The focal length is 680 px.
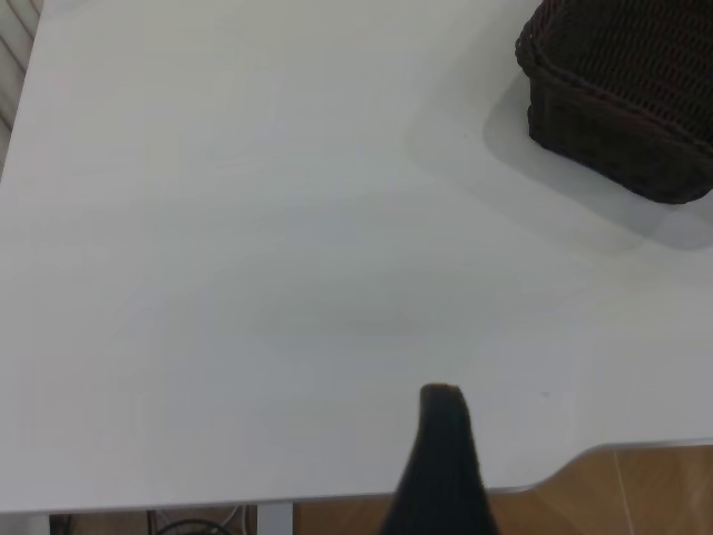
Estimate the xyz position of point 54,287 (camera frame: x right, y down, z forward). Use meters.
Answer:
(-0.237, 0.009, 0.527)

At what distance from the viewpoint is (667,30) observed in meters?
0.549

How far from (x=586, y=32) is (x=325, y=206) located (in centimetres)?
24.6

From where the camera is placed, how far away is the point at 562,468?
46.0 cm

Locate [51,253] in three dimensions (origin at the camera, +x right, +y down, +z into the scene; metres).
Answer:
(-0.245, -0.017, 0.540)

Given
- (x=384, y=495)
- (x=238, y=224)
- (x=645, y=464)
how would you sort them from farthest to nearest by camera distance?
(x=645, y=464) > (x=238, y=224) > (x=384, y=495)

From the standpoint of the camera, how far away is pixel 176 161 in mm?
575

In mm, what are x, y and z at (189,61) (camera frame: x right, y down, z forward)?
(-157, -193, 621)

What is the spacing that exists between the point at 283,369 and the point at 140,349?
0.350 feet

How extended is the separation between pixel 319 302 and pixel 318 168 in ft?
0.399

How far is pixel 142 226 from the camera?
548 mm

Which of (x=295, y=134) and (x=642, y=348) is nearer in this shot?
(x=642, y=348)

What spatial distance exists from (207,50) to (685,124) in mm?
408

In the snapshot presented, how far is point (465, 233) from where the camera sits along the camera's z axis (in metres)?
0.538

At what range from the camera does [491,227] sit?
1.771ft

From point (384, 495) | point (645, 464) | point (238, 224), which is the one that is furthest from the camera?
point (645, 464)

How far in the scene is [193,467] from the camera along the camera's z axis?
0.466 m

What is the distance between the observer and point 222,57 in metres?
0.622

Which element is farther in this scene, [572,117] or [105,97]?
[105,97]

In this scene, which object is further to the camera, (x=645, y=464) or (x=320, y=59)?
(x=645, y=464)

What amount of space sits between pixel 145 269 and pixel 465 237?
25.0 cm

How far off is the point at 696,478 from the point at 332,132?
4.136ft

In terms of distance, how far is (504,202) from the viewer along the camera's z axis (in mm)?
549
